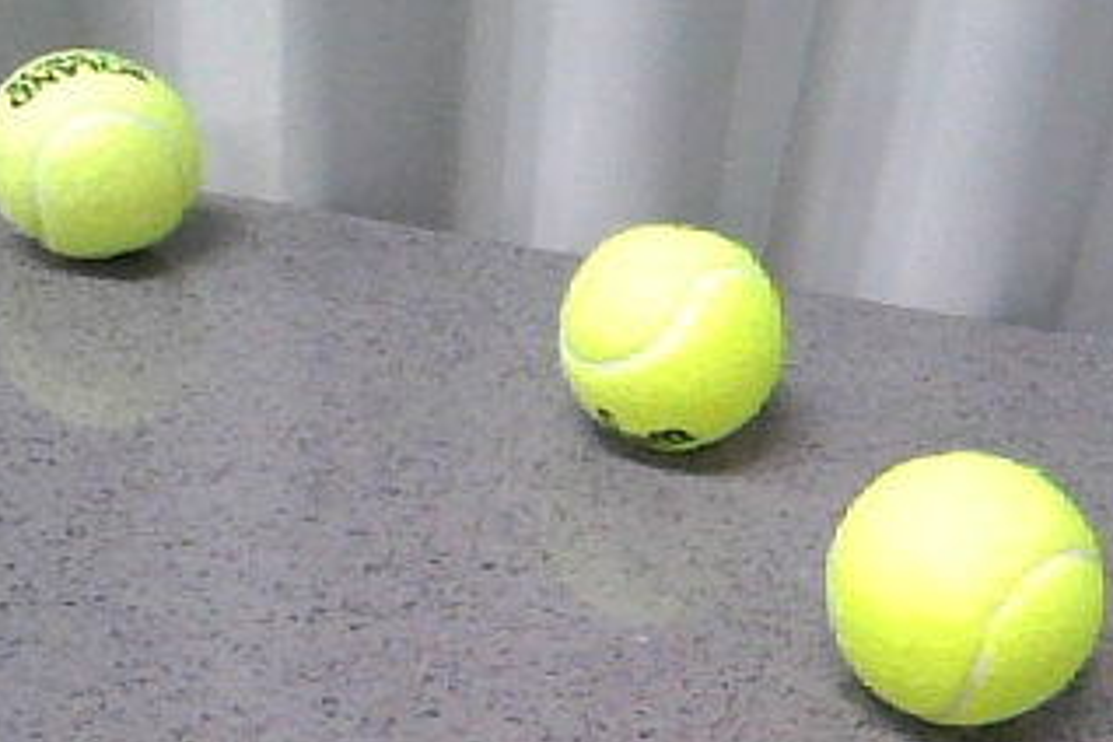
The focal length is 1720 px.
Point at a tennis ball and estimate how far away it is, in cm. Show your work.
Location: (960, 565)
Opposite edges: (827, 588), (1104, 588)
Span in the image = 1104 − 827 = 277 px
Real span ≈ 6.5 cm
Distance from the camera = focal length × real span / span in the image = 1720 × 6.5 / 277 = 40.4 cm
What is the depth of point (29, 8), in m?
0.645
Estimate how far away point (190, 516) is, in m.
0.462
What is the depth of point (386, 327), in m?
0.569
